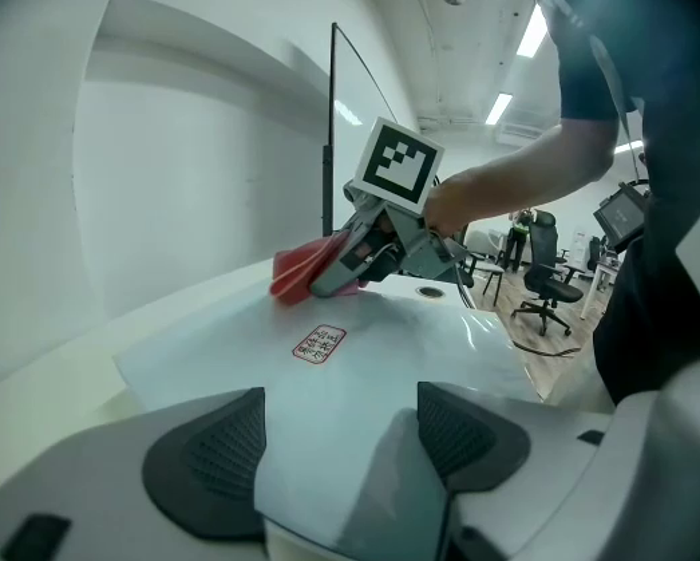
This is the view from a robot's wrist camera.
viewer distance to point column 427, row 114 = 349.9 centimetres
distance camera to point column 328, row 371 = 11.7 centimetres
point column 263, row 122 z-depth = 68.2 centimetres
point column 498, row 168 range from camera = 16.7 centimetres
